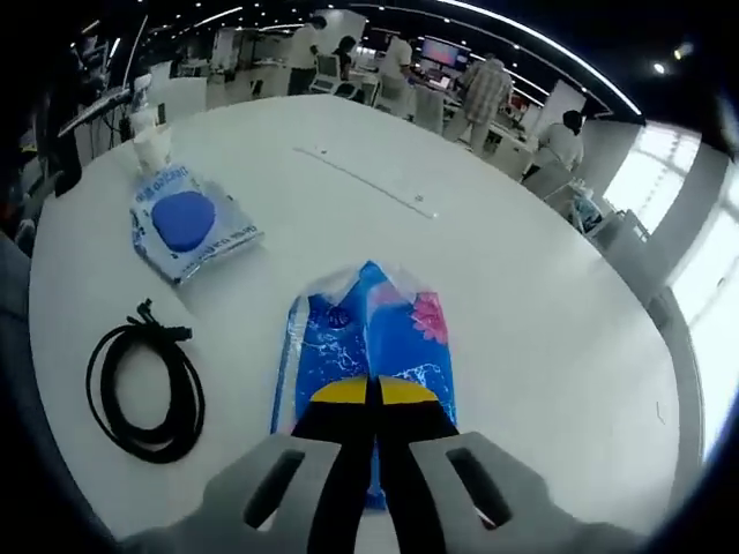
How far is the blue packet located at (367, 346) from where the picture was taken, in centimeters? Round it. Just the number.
12
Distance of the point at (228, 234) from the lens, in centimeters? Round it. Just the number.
21
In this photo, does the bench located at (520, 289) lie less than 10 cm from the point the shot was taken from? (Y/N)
N
